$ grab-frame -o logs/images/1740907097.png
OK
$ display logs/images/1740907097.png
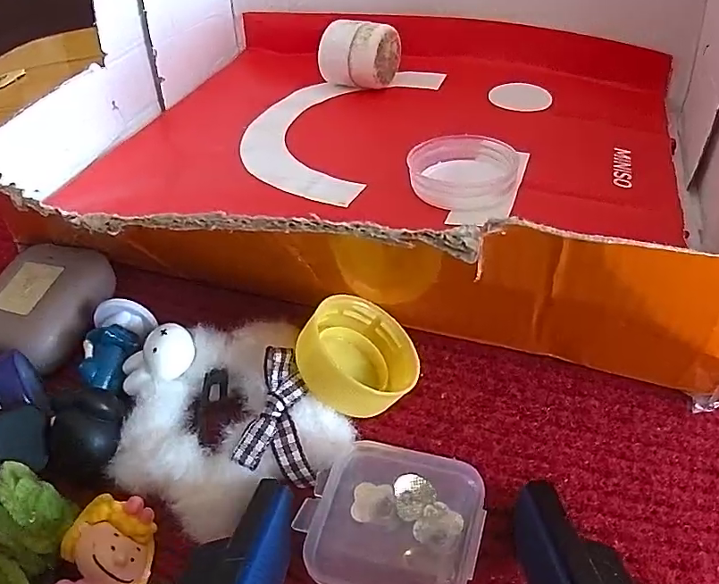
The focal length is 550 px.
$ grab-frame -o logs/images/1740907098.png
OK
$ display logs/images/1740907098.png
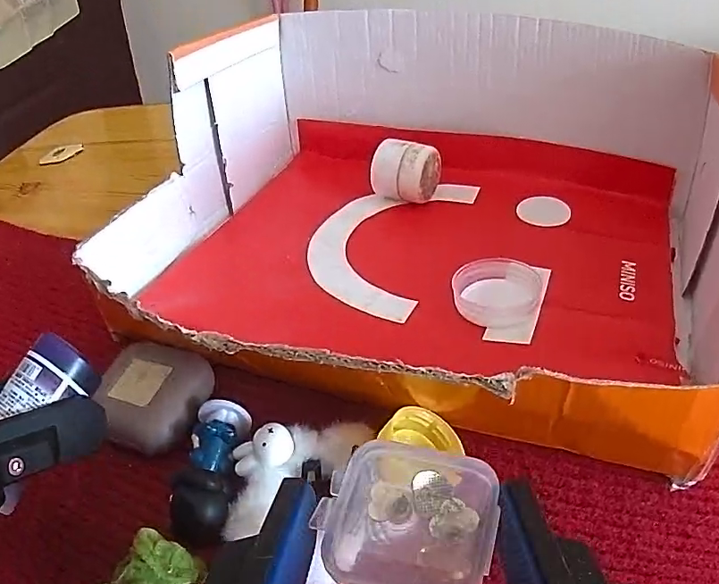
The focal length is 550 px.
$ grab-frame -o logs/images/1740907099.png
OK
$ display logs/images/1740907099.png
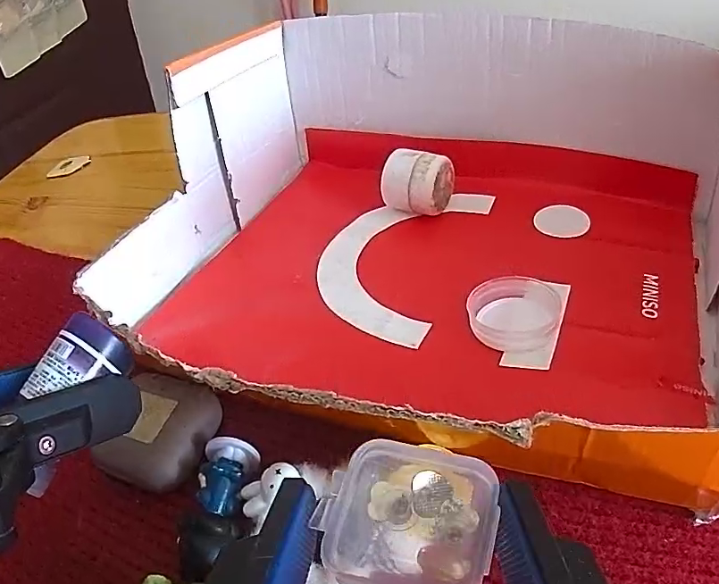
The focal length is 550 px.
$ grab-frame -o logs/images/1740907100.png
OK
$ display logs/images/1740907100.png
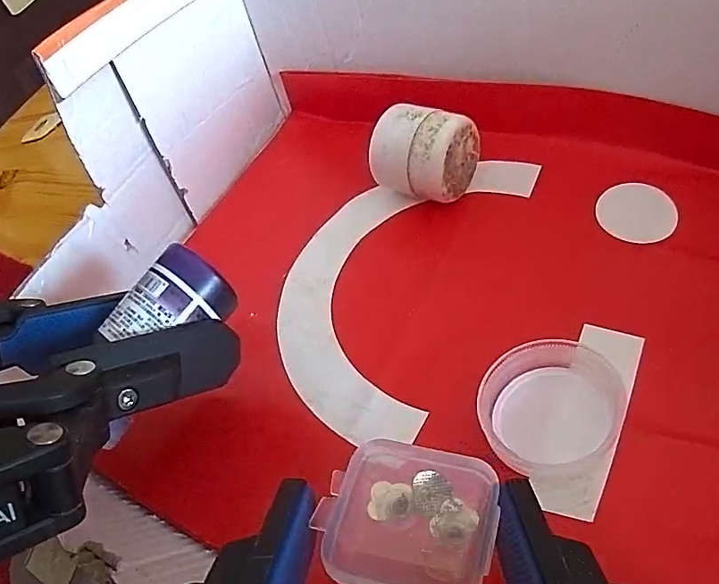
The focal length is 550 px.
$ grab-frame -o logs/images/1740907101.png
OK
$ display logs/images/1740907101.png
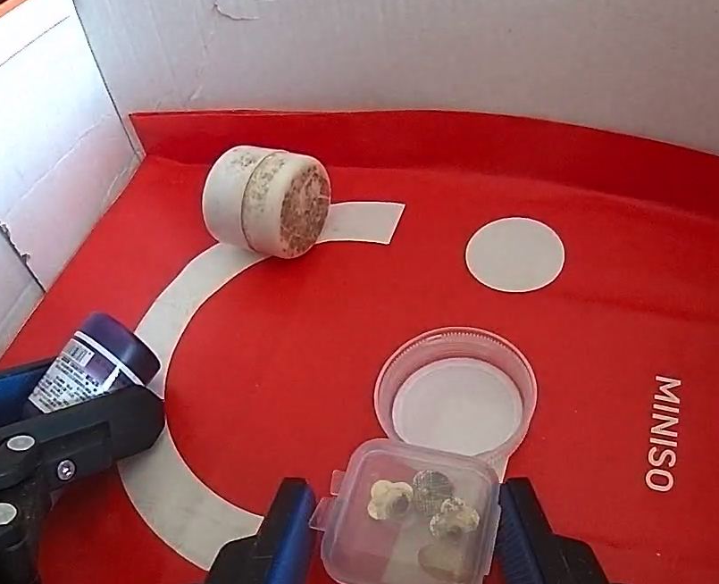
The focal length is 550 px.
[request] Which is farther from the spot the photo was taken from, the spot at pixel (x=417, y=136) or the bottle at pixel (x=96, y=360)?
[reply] spot at pixel (x=417, y=136)
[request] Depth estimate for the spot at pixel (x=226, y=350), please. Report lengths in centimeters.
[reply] 17.0
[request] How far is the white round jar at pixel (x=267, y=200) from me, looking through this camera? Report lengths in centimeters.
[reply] 16.7
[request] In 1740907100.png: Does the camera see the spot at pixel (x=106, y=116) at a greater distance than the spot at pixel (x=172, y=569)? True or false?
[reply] True.
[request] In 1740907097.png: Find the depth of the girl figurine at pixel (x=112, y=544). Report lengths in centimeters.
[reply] 10.2
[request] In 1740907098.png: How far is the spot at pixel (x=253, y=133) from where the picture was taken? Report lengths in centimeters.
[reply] 34.7
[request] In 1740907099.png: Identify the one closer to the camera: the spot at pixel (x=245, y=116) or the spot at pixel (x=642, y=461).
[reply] spot at pixel (x=642, y=461)
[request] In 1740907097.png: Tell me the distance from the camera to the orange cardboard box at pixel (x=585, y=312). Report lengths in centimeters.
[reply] 11.6
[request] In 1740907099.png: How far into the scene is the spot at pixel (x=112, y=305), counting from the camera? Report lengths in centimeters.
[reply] 24.8
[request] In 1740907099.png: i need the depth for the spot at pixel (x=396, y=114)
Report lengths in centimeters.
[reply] 34.1
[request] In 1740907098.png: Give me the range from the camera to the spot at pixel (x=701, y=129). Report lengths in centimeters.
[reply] 26.5
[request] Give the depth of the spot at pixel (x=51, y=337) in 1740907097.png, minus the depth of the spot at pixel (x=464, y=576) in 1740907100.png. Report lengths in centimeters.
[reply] 5.5
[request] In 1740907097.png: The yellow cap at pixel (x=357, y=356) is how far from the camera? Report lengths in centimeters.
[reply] 13.6
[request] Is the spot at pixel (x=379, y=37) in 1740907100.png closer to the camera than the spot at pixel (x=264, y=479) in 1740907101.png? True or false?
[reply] False.
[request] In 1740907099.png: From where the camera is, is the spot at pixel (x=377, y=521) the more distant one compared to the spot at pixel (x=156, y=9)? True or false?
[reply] False.
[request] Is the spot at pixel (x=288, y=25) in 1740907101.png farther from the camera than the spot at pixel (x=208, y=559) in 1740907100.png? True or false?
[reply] True.
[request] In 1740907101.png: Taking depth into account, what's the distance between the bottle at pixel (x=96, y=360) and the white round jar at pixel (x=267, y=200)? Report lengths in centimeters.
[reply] 6.9
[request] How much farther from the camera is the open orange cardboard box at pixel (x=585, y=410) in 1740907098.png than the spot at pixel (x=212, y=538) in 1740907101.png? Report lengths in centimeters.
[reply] 2.1
